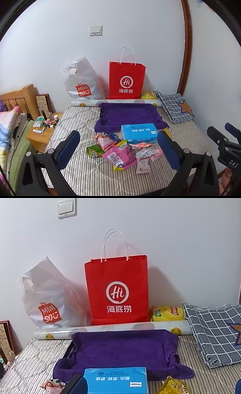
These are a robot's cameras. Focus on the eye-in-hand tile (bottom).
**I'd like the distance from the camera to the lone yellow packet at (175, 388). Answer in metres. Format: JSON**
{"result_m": 0.333}

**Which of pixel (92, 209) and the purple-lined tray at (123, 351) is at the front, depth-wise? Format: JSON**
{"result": "purple-lined tray at (123, 351)"}

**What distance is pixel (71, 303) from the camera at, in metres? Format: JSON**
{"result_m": 0.669}

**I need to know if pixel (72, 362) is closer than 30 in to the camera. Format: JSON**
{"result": true}

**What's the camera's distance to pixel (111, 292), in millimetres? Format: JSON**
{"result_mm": 646}

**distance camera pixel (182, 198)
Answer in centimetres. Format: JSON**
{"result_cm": 61.9}

